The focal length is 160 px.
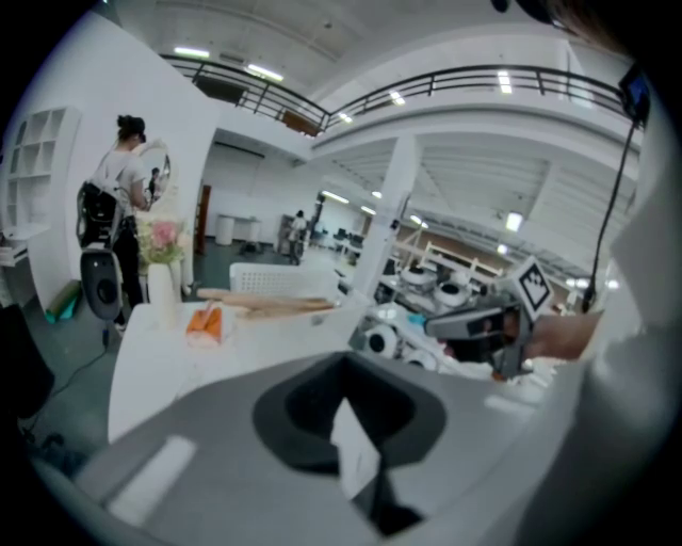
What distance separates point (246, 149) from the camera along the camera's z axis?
2787 millimetres

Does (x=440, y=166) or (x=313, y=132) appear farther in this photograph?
(x=313, y=132)

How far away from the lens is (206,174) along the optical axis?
2.586 metres

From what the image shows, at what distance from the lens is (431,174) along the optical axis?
8.056 feet

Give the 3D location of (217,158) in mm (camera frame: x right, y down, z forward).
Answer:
(-2796, -2586, 2590)

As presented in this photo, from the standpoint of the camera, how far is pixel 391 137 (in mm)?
1546

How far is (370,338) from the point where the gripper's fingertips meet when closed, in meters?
1.487

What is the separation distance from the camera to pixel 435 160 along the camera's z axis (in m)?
1.970

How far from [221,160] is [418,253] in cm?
437.1

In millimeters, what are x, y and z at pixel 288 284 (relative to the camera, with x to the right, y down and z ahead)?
(-190, 38, 545)

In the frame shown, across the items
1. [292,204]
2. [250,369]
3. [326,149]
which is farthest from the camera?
[292,204]

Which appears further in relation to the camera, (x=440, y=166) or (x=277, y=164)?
(x=277, y=164)

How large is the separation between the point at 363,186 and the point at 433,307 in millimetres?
3912

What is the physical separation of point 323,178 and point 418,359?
526.2 centimetres

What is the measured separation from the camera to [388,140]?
5.317ft

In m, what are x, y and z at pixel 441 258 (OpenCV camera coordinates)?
(0.881, -0.132, 1.294)

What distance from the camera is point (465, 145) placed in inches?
44.20

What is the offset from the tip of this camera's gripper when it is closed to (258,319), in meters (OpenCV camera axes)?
(-0.154, 0.027, 0.144)

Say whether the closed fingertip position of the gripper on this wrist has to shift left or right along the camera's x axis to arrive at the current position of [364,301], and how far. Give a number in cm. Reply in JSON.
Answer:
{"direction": "right", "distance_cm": 5.9}

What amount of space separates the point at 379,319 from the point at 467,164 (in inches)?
96.57

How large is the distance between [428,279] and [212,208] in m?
4.489

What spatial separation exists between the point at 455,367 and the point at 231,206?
495.5 centimetres

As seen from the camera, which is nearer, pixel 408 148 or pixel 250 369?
pixel 250 369

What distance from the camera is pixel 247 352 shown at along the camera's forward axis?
27.7 cm

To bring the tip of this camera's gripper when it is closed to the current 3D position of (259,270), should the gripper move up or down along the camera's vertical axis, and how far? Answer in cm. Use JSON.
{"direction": "up", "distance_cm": 6.3}

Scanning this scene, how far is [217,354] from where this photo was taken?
345 mm

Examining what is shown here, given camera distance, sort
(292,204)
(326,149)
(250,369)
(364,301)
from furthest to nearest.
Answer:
(292,204), (326,149), (364,301), (250,369)
